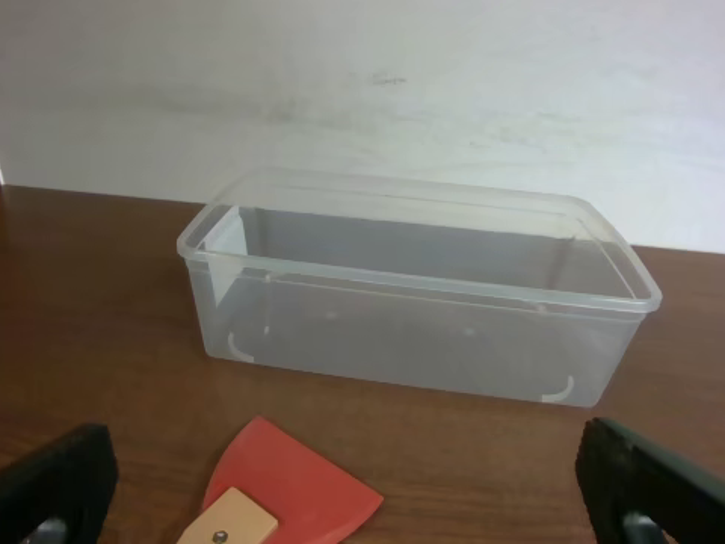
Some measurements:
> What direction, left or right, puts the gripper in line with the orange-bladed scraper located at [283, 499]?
Hmm, left.
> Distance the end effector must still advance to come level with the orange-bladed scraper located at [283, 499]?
Approximately 11.4 centimeters.
